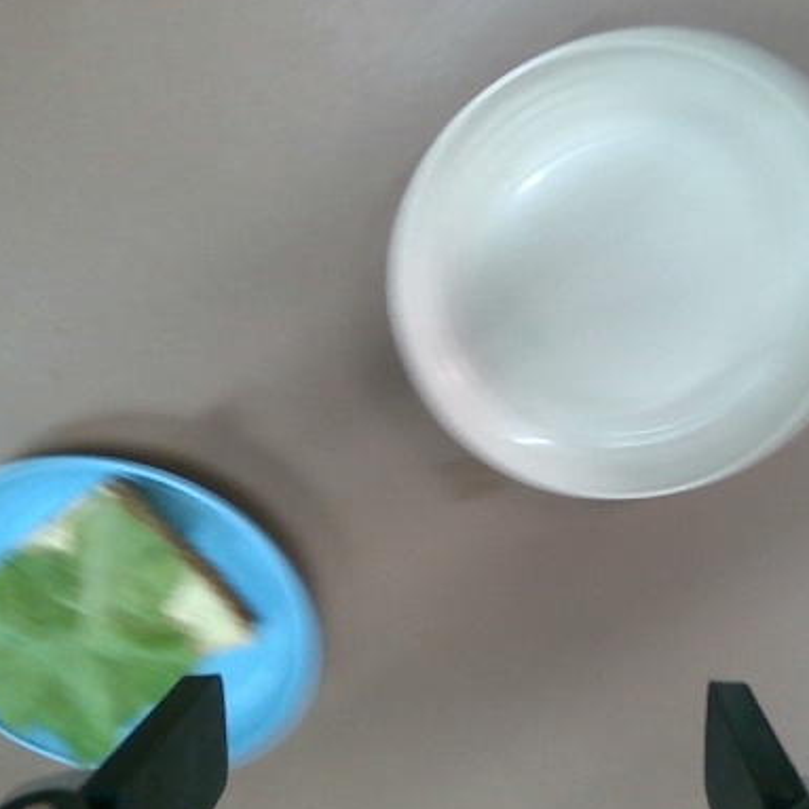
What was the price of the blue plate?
The photo does not show its price.
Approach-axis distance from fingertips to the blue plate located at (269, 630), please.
25.9 centimetres
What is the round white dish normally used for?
Holding or serving food.
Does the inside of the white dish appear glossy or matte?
It appears glossy.
